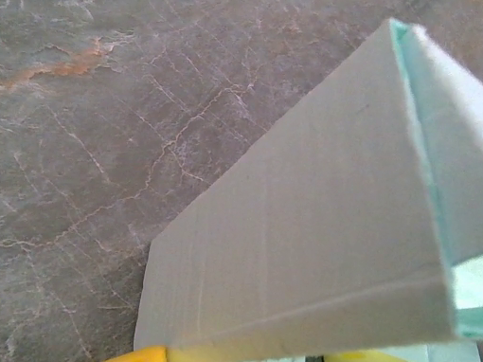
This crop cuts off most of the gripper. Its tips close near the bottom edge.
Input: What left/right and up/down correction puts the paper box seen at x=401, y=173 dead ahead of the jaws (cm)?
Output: Right by 2.2 centimetres, up by 5.5 centimetres.
